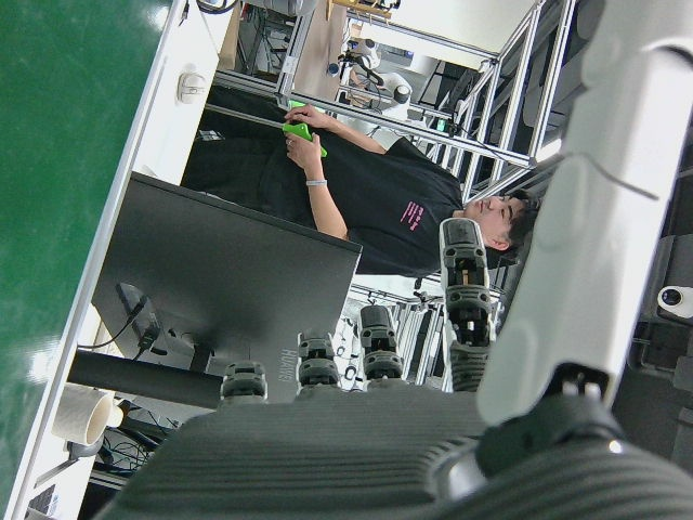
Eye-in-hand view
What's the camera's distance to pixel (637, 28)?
6.9 cm.
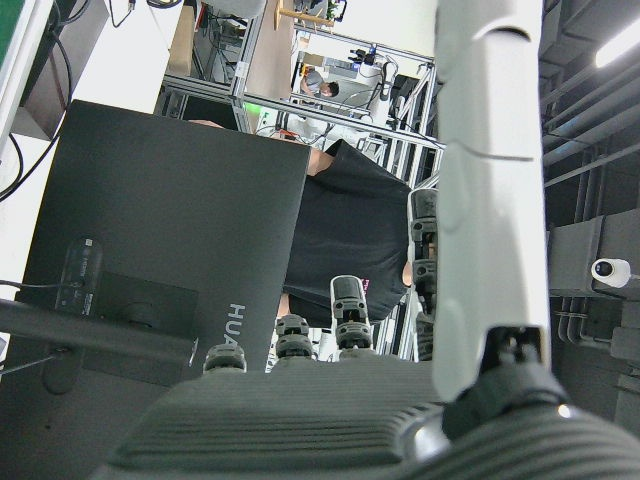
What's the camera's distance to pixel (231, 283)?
56.5 cm.
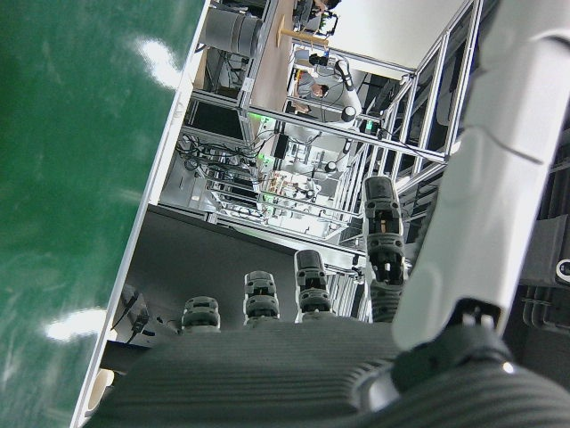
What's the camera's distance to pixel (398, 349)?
8.1 cm.
